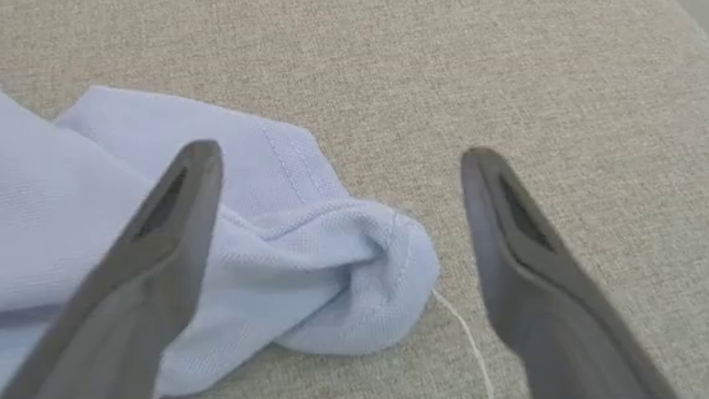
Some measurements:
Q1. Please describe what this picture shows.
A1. A crumpled, pale blue piece of stitched fabric lies on a beige woven surface between the two open grey jaws of a gripper, with a thin light-coloured thread nearby.

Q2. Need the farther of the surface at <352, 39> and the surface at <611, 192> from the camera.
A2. surface at <352, 39>

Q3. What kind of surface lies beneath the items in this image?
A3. A beige woven fabric surface.

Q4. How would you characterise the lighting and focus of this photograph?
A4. The lighting is soft and even, while the image is somewhat blurry.

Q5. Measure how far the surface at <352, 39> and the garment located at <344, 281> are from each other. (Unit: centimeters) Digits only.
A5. 11.5

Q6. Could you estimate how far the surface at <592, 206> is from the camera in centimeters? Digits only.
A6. 20.9

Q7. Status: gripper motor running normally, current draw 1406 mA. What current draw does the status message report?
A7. The status message reports a current draw of 1406 mA.

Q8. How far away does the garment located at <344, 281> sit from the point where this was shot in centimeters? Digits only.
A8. 17.3

